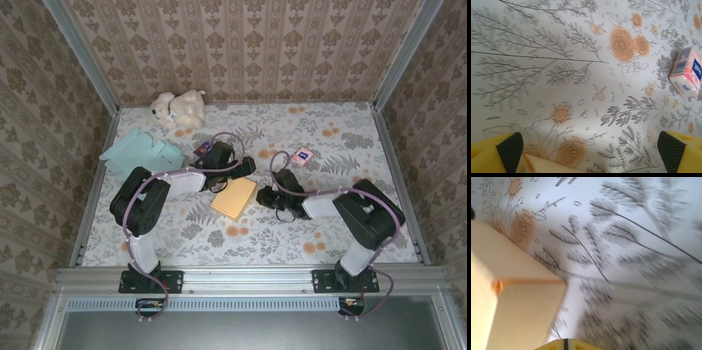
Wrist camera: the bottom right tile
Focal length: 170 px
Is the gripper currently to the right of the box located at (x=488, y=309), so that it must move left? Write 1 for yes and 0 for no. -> 1
